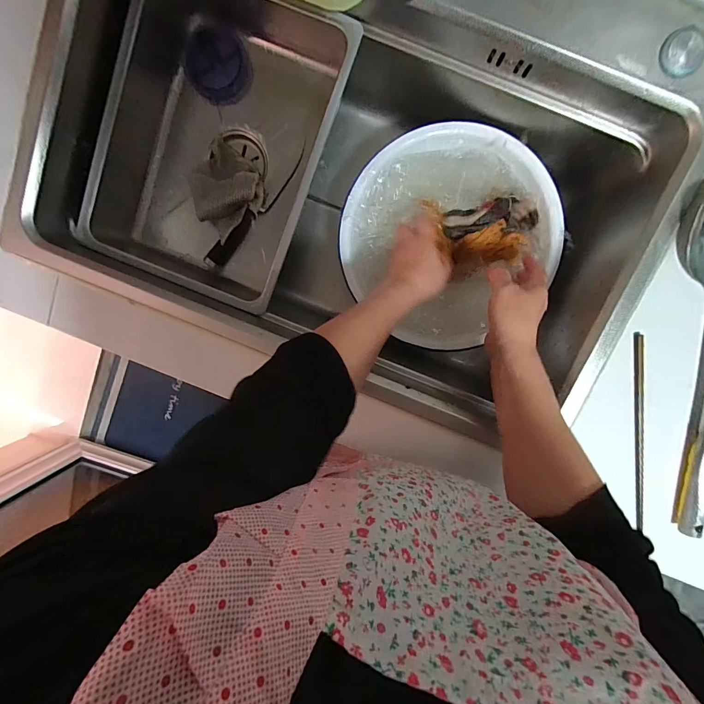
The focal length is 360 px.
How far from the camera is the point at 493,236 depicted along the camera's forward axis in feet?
1.665

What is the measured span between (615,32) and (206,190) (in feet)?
1.633

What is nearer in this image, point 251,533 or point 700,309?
point 251,533

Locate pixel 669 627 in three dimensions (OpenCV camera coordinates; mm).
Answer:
(214, 186, 247)

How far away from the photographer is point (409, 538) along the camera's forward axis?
204mm

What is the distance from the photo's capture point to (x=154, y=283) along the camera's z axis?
455mm

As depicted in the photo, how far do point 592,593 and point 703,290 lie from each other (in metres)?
0.360

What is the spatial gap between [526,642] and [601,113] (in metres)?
0.499

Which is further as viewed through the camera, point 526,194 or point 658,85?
point 526,194

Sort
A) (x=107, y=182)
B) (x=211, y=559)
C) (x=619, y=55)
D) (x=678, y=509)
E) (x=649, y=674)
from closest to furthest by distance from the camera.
(x=211, y=559), (x=649, y=674), (x=619, y=55), (x=678, y=509), (x=107, y=182)

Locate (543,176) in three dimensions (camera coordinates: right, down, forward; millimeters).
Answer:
(249, -227, 474)

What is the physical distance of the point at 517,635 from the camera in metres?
0.173

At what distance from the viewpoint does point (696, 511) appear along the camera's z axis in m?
0.401

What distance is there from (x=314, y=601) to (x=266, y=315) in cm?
37.0

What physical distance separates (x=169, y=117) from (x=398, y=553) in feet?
2.031

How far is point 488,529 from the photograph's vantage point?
24.5cm

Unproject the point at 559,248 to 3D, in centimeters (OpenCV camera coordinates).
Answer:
(27.4, -13.6, 48.2)

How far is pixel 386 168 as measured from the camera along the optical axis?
1.641ft

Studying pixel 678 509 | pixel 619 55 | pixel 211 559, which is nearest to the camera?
pixel 211 559

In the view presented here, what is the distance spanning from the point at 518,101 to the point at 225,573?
1.768ft

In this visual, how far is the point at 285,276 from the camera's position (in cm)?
65.2

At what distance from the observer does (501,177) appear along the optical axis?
19.73 inches

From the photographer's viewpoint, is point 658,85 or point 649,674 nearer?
point 649,674
